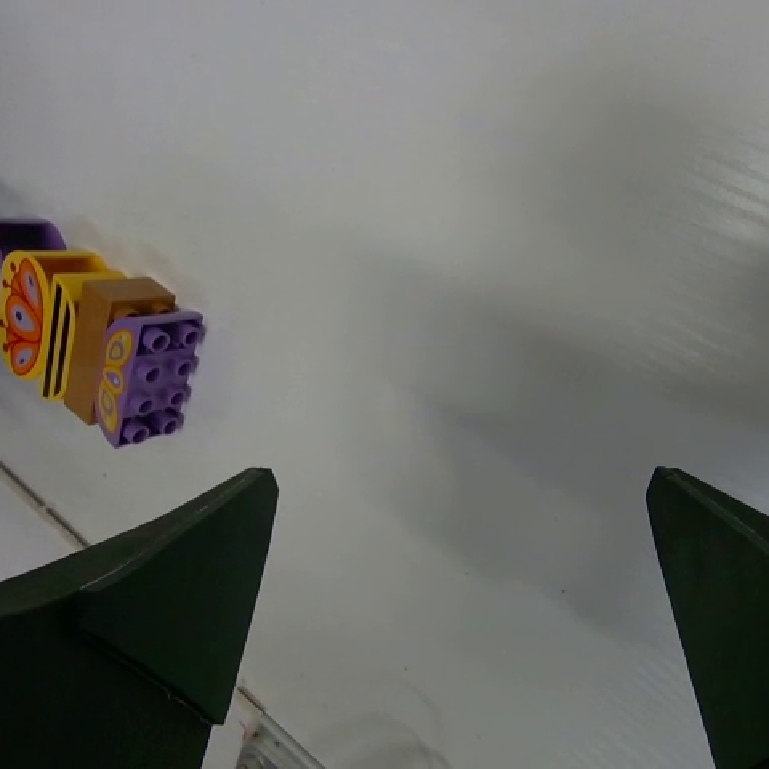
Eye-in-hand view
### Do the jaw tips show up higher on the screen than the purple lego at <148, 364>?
no

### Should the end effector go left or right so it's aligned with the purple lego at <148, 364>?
left

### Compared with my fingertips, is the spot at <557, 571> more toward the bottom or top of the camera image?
bottom

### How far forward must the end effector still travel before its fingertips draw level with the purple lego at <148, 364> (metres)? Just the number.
0.096

